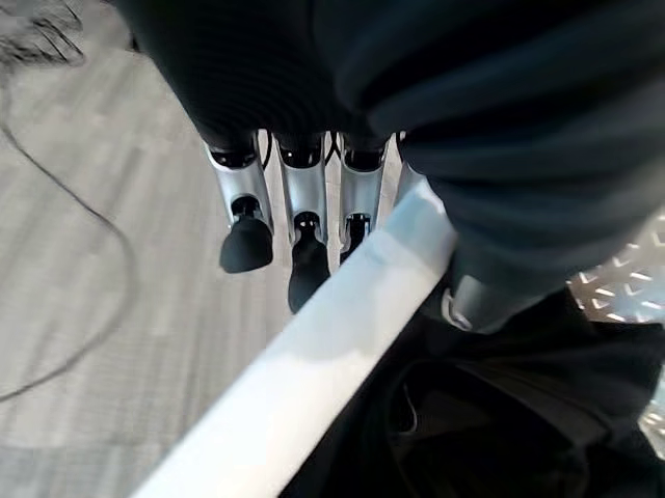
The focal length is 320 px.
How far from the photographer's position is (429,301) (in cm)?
10.8

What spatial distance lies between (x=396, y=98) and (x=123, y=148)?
110.9 centimetres

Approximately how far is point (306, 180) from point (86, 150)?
1.036 m

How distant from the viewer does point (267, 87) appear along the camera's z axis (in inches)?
2.83

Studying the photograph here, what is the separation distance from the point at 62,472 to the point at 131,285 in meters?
0.352

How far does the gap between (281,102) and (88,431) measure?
27.70 inches

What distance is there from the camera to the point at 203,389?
0.648 meters

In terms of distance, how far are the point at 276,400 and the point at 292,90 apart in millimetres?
75

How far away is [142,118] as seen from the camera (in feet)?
3.348

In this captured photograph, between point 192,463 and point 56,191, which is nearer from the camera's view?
point 192,463

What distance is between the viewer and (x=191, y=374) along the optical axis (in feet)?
2.155

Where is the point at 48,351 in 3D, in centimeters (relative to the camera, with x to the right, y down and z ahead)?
(-53.4, 15.2, 59.5)

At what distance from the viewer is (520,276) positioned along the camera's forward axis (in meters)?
0.076

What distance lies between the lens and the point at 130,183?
2.851ft

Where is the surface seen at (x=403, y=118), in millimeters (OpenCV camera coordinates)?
(13, -30, 65)

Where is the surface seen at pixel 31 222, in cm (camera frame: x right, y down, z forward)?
(-68.4, -10.2, 72.0)

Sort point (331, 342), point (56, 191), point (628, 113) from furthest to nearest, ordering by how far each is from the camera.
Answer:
point (56, 191) → point (331, 342) → point (628, 113)

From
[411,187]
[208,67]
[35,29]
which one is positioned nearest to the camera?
[208,67]

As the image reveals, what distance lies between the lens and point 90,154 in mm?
879

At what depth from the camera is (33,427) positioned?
527 millimetres

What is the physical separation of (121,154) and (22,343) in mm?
562

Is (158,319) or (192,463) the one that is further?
(158,319)

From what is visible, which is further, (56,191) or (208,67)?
(56,191)
